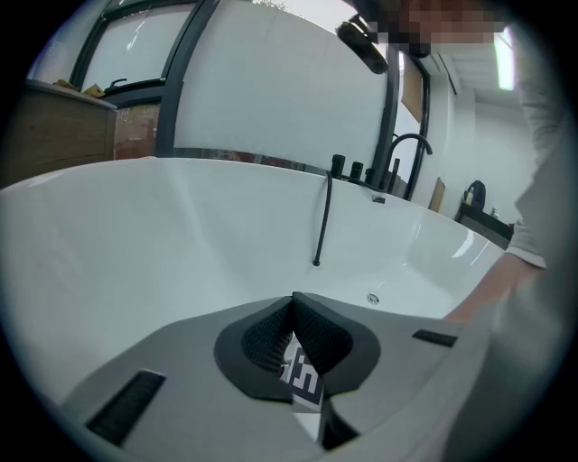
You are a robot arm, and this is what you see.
Out of point (x=231, y=246) and point (x=401, y=276), closest to the camera is point (x=231, y=246).
The distance between the camera and point (x=374, y=286) comes out to 23 in.
The range from the camera to point (x=203, y=235) is 11 in.
Between point (x=370, y=209) and point (x=308, y=203), the one closer to the camera is point (x=308, y=203).
